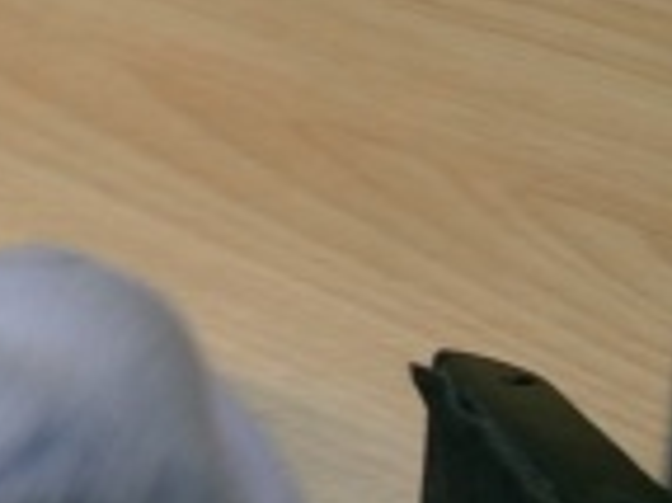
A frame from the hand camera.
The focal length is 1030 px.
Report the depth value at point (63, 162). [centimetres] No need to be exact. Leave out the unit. 18
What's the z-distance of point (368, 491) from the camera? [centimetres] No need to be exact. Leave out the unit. 16
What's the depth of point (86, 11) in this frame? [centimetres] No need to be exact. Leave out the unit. 20
